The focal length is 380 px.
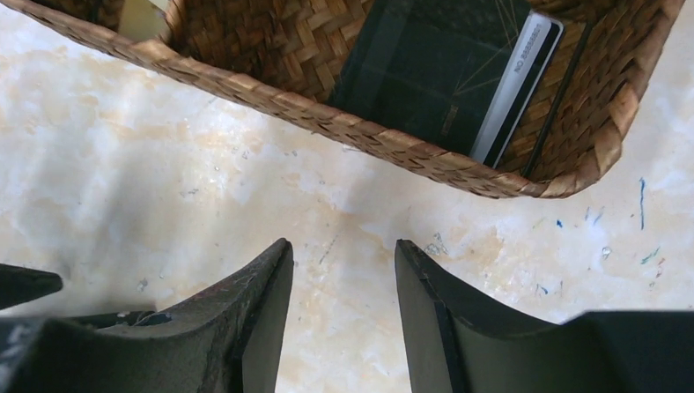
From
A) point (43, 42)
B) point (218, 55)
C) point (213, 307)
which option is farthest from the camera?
point (43, 42)

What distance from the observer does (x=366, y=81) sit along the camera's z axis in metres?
0.191

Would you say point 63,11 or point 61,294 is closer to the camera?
point 63,11

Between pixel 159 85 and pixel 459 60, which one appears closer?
pixel 459 60

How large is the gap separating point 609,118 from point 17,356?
0.460 feet

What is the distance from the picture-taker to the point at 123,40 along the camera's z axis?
136mm

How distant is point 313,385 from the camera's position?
0.695 ft

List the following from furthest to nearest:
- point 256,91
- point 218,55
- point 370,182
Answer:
point 370,182 > point 218,55 > point 256,91

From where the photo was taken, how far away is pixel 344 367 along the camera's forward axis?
0.683 feet

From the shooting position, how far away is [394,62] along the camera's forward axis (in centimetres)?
18.8

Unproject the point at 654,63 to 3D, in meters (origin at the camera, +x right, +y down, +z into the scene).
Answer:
(0.089, -0.038, 0.106)

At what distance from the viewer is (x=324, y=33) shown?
0.203m

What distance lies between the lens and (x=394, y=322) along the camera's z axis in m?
0.203

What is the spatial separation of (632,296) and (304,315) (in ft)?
0.547

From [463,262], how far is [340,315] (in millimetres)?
72

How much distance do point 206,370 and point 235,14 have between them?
0.506 ft

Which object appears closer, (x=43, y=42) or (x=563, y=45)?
(x=563, y=45)

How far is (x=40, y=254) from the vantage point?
0.241 meters

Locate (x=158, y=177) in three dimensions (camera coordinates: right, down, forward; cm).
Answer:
(-11.0, -1.1, 22.4)

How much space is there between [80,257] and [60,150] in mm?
67

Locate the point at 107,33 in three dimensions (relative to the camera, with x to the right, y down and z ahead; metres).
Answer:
(-0.086, -0.059, 0.137)

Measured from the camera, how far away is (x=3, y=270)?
0.199 metres
